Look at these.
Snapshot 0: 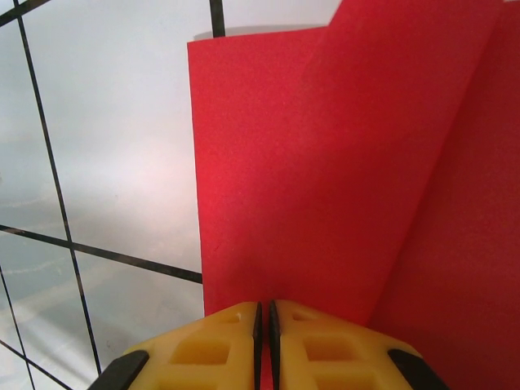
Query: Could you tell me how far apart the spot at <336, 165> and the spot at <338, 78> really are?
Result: Around 2 cm.
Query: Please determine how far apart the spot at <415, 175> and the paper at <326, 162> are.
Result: Around 2 cm.
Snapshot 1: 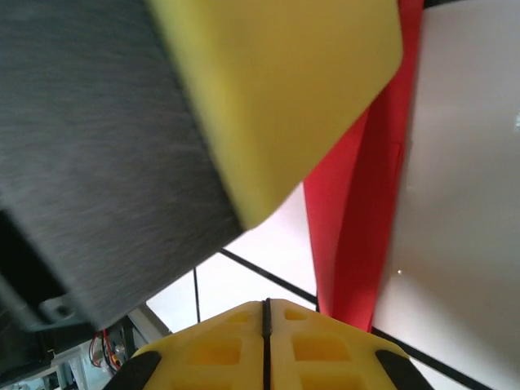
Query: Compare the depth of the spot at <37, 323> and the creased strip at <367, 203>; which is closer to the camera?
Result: The spot at <37, 323>.
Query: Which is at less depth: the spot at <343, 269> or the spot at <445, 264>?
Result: The spot at <445, 264>.
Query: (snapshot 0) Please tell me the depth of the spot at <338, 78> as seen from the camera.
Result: Around 7 cm.
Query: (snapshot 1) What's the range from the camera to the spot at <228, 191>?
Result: Around 4 cm.
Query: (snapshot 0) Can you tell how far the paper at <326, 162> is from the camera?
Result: Around 7 cm.
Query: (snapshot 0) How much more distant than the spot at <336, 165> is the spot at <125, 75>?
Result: Around 3 cm.
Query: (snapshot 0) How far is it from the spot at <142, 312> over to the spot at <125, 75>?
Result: Around 9 cm.
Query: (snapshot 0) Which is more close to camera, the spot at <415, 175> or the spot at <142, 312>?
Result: The spot at <415, 175>.
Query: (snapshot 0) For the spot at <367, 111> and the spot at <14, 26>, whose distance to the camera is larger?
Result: The spot at <14, 26>.
